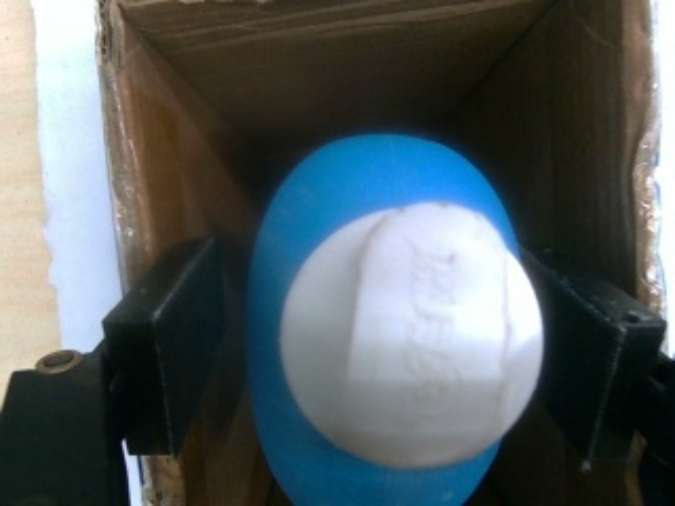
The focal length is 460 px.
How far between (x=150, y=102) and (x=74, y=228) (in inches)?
7.77

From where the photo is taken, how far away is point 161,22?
89 millimetres

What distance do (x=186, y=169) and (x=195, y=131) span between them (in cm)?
1.5

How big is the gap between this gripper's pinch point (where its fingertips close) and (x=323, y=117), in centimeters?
7.8

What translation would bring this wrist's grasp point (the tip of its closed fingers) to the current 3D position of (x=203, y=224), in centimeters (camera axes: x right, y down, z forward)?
(-3.9, -1.5, 0.3)

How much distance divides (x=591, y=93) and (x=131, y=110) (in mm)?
92

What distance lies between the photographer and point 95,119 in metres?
0.25

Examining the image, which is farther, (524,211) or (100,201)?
(100,201)

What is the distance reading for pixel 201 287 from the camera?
81mm

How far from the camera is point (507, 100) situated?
0.13 meters

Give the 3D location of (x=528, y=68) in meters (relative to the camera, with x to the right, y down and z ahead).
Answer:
(0.048, -0.047, 0.119)

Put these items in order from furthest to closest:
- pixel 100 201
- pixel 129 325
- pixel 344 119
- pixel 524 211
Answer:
pixel 100 201
pixel 344 119
pixel 524 211
pixel 129 325

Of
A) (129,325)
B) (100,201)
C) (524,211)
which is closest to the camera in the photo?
(129,325)

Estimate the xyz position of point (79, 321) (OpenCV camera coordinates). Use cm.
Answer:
(-15.2, 4.0, 26.0)

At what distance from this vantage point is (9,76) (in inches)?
10.44

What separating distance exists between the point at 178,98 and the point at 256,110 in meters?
0.04

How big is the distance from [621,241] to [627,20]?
0.04m

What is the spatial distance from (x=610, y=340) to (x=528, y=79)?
0.257 feet

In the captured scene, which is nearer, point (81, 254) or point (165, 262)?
point (165, 262)

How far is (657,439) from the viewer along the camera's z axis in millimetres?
66

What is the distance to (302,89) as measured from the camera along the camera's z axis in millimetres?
137

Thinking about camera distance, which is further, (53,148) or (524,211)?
(53,148)

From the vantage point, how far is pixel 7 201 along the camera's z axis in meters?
0.27

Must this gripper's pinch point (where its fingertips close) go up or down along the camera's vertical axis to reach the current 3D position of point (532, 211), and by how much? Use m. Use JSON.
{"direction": "up", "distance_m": 0.018}

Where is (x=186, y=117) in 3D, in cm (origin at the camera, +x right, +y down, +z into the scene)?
(-4.0, -3.6, 11.9)

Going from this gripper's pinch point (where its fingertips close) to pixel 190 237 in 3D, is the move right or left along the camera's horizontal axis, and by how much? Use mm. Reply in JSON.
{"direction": "left", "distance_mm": 36}

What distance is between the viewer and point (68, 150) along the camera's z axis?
255mm
